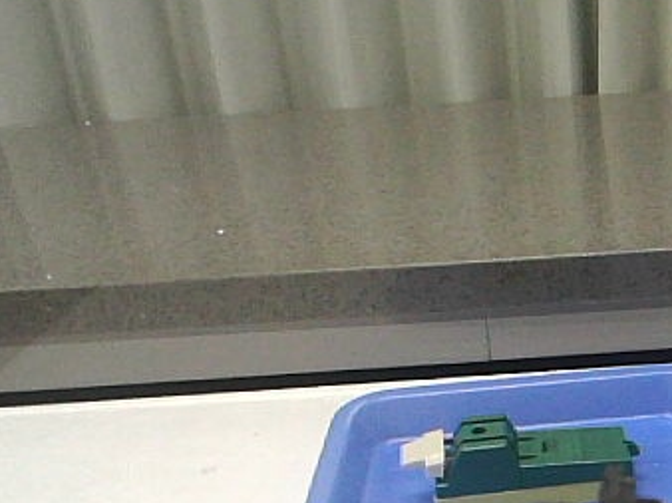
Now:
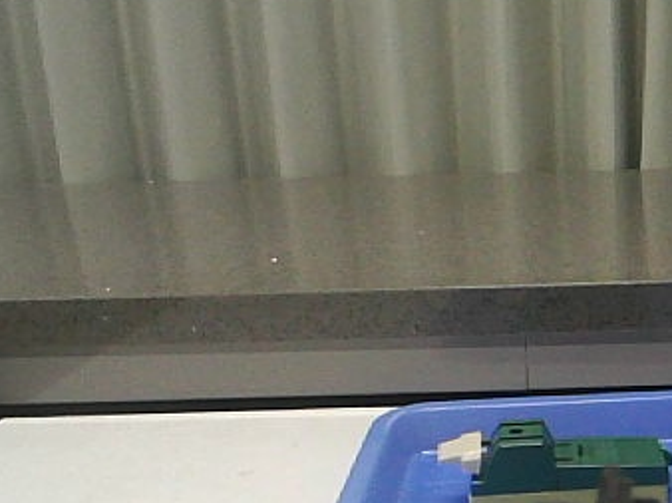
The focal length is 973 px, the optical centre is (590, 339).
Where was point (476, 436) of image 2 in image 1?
[438, 435]
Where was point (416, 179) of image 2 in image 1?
[366, 114]
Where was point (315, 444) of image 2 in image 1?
[275, 434]
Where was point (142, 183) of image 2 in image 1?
[77, 125]
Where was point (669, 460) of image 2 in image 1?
[633, 452]
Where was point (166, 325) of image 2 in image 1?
[113, 312]
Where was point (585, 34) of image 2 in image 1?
out of view
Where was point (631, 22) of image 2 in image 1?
out of view
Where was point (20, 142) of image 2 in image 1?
out of view
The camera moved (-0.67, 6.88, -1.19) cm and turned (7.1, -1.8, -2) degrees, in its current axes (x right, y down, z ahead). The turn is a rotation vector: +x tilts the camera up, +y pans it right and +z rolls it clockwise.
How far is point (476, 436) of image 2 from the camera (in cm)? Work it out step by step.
Match in image 1: (438, 435)
Lens distortion: small
With the camera's turn undone = (438, 435) rotated by (-7.1, 1.8, 2) degrees = (461, 553)
Parallax in y = 553 − 436 = 117 px
Pixels from centre = 553 − 339 = 214 px
Depth = (focal length × move down − pixels from centre × move ahead) ÷ parallax = (973 × 6.88 − 214 × (-1.19)) ÷ 117 = (6694.24 − (-254.66)) ÷ 117 = 6948.9 ÷ 117 = 59.4 cm
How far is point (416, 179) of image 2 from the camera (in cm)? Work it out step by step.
Match in image 1: (366, 114)
Lens distortion: small
With the camera's turn undone = (366, 114) rotated by (-7.1, 1.8, 2) degrees = (408, 232)
Parallax in y = 232 − 179 = 53 px
Pixels from centre = 232 − 339 = -107 px
Depth = (focal length × move down − pixels from centre × move ahead) ÷ parallax = (973 × 6.88 − (-107) × (-1.19)) ÷ 53 = (6694.24 − 127.33) ÷ 53 = 6566.91 ÷ 53 = 123.9 cm
